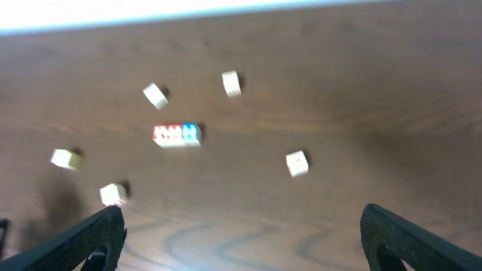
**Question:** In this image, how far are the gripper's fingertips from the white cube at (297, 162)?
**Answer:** About 13.9 inches.

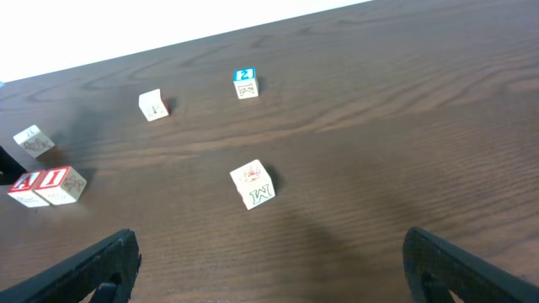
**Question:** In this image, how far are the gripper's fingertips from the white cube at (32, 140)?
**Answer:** About 16.6 inches.

